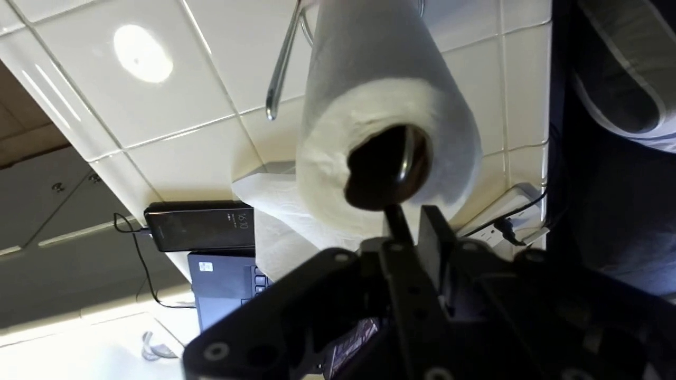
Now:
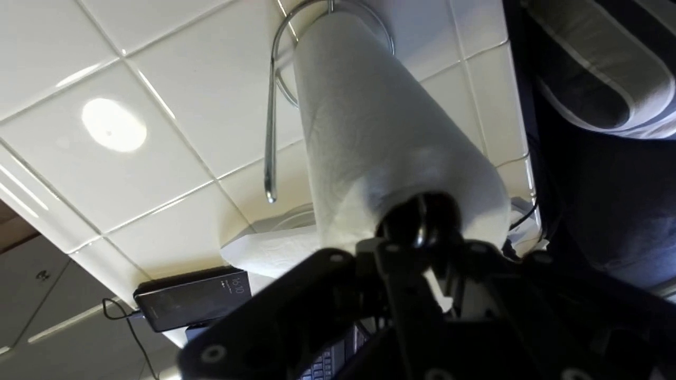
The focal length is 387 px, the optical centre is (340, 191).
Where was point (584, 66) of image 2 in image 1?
[624, 66]
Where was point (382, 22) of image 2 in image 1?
out of view
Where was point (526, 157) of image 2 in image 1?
[544, 144]
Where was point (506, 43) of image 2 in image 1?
[547, 24]
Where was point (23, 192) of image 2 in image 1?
[55, 94]
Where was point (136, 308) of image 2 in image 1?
[145, 225]
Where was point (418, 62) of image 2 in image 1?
[455, 28]
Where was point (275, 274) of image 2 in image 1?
[280, 217]
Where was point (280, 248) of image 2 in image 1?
[289, 191]
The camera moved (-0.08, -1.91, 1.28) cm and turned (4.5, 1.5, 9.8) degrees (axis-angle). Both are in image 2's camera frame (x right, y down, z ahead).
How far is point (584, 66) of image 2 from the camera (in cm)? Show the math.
Same point in image 1: (624, 66)
Lens distortion: small
Without the rotation = (624, 66) rotated by (-4.5, -1.5, -9.8) degrees = (580, 57)
Shift in y = 57 - 66 = -9 px, too small to triangulate
Estimated depth ~ 67.8 cm
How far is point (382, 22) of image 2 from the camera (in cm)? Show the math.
Same point in image 1: out of view, so can't triangulate
Estimated depth ~ 38.3 cm
